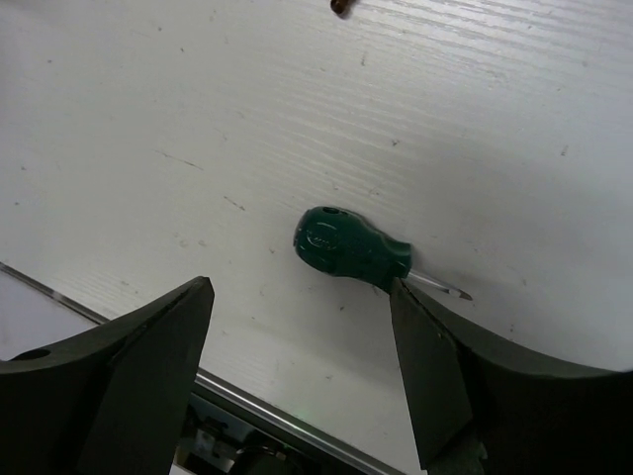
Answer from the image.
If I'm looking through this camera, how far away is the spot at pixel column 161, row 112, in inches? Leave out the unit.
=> 9.1
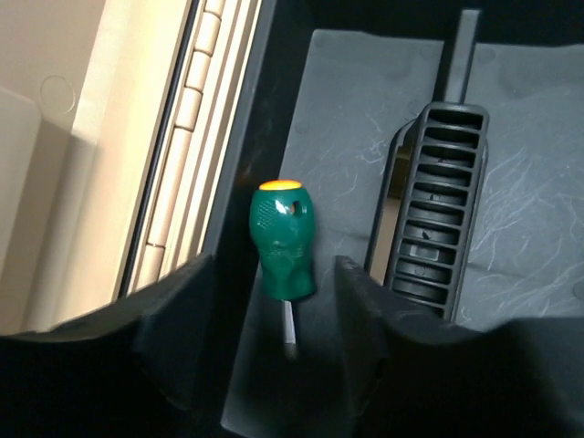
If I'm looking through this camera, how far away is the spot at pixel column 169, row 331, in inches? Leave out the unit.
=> 3.8
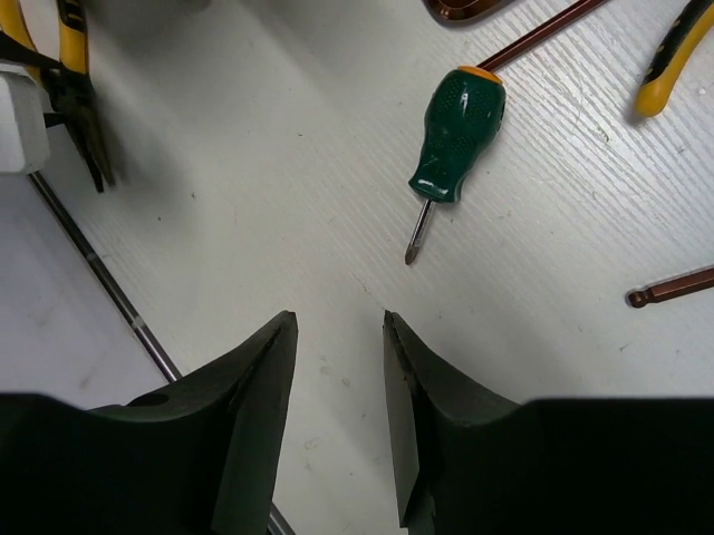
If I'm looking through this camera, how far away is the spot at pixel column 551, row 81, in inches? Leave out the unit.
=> 8.0
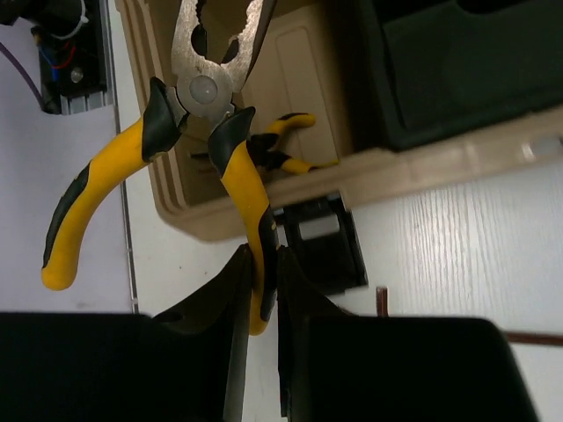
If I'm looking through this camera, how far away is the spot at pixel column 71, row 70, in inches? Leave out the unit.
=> 17.6
